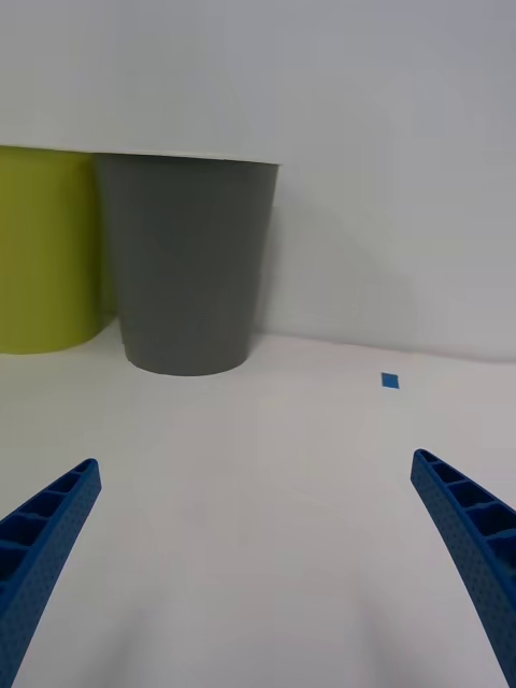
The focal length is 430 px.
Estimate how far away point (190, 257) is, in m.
0.412
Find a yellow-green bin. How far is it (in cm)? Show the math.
Location: (48, 253)
Endpoints: (50, 151), (50, 350)
Size in pixels = 350 - 151 = 199 px
Real size ≈ 22.5 cm
Distance = focal length × real size / size in pixels = 430 × 22.5 / 199 = 48.6 cm
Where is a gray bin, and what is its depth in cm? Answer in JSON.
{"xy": [188, 263], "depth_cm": 41.5}
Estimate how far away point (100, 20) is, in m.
0.494
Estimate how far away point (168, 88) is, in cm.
51.1
